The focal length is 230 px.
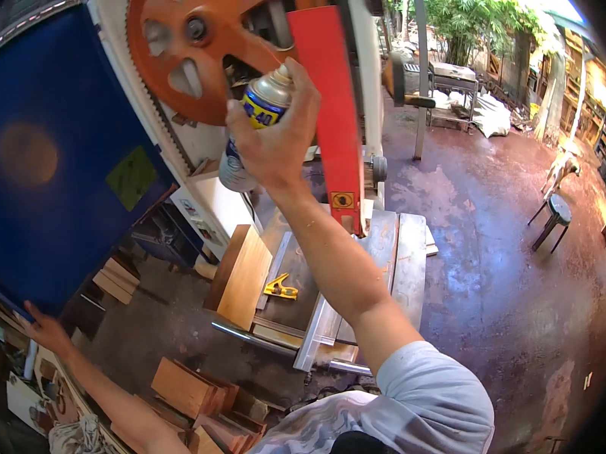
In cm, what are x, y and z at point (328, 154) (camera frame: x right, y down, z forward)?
(4.0, -11.3, 35.1)

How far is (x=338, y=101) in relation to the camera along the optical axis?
0.28 meters

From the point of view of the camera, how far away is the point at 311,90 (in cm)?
20.5

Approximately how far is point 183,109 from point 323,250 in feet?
1.26

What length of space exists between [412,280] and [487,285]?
53.16 inches

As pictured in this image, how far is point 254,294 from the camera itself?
66.0 cm

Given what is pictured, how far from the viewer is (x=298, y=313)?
2.162ft

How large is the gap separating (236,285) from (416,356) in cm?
47.0

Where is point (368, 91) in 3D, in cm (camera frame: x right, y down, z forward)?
(8.8, -17.3, 25.4)

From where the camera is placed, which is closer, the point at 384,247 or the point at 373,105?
the point at 373,105

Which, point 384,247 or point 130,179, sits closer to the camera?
point 130,179

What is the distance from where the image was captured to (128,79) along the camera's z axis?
1.004 feet

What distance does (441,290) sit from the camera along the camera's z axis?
1407 millimetres

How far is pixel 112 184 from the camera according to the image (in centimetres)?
35.8

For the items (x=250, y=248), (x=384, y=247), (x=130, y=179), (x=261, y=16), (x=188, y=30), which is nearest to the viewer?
(x=188, y=30)

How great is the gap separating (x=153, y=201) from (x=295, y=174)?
429 mm

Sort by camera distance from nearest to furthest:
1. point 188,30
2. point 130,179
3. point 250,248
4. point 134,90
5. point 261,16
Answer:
point 188,30, point 261,16, point 134,90, point 130,179, point 250,248

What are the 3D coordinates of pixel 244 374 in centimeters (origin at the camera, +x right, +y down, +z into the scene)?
(-37.2, 98.4, 129.4)

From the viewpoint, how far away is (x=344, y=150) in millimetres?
341

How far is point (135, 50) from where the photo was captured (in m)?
0.28

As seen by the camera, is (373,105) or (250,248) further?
(250,248)

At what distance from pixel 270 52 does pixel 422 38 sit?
208.0cm

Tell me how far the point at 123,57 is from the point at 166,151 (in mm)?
261
